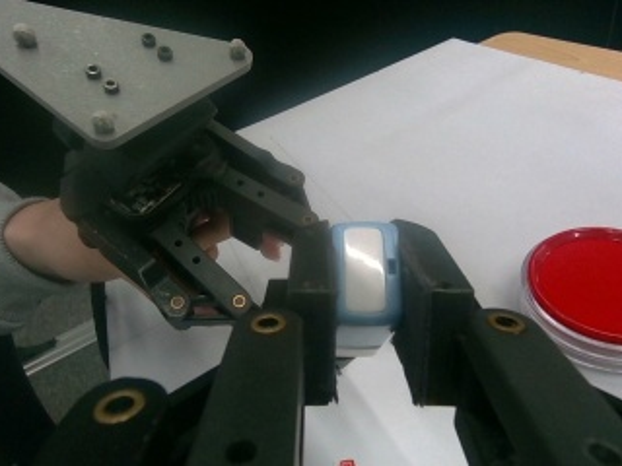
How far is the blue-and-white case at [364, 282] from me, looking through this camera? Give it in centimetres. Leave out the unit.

8.8

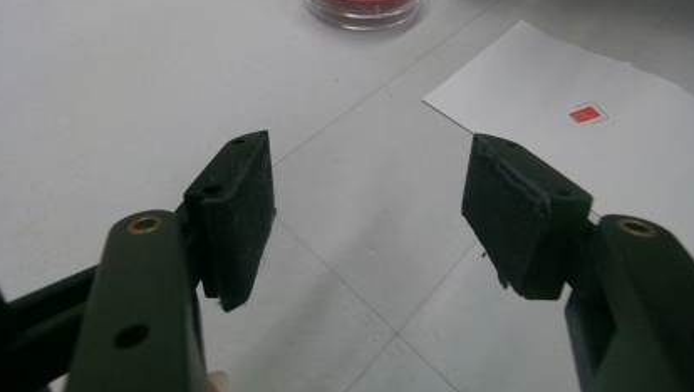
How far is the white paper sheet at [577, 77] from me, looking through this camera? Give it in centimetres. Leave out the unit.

21.1

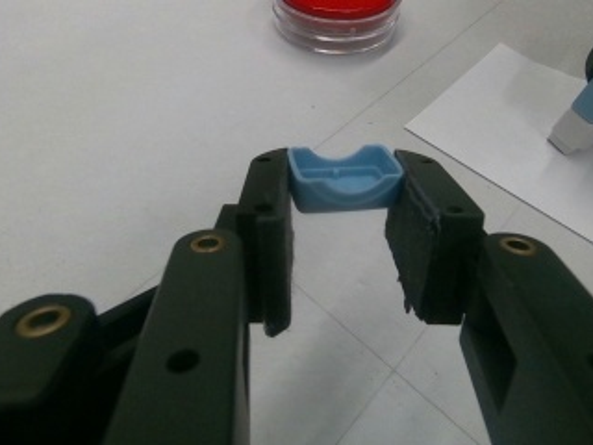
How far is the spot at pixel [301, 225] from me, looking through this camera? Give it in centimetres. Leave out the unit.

17.6

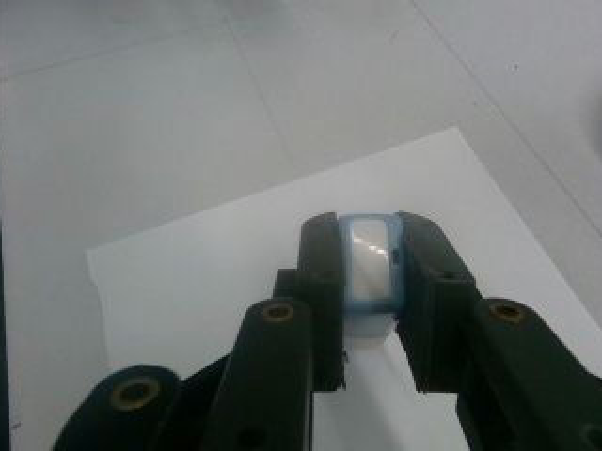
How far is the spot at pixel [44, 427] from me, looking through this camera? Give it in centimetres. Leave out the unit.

12.2

